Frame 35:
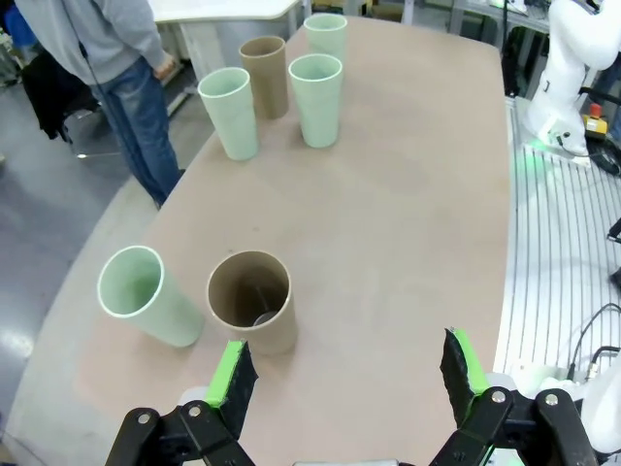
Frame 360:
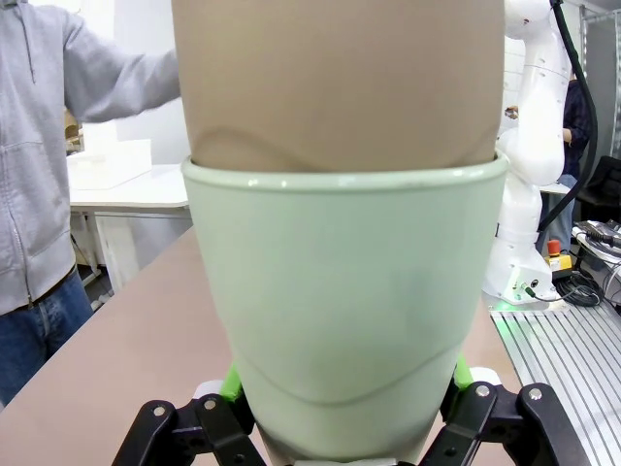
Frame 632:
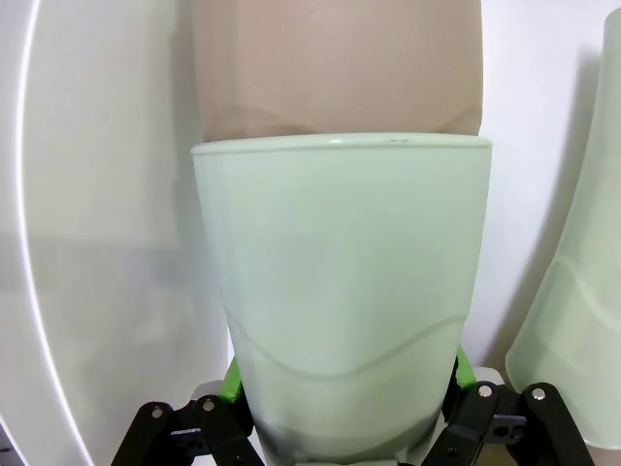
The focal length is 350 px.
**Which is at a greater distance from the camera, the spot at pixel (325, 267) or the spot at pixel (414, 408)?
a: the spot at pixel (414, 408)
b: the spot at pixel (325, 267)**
a

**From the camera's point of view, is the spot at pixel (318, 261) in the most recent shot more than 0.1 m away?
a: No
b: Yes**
a

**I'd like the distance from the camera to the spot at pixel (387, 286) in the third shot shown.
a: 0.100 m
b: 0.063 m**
b

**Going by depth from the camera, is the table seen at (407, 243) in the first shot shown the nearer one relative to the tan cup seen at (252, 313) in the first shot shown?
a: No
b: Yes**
a

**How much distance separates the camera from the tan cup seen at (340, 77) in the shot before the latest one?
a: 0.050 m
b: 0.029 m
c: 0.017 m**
a

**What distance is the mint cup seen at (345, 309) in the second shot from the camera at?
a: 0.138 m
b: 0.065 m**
b

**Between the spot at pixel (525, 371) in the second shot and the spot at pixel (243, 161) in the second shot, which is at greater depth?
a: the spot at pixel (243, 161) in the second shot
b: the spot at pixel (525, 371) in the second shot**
b

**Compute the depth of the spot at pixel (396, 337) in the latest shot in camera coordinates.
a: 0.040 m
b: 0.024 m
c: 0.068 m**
c

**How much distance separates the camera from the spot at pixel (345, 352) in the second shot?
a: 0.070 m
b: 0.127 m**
a

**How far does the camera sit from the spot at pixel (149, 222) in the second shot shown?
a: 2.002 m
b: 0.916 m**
a

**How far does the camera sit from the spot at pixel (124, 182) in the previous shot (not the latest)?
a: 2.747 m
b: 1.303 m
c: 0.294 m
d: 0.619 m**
b

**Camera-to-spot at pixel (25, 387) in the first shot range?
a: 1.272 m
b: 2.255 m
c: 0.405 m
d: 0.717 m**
a

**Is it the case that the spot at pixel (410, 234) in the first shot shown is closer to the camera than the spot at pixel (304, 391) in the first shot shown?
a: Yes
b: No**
b

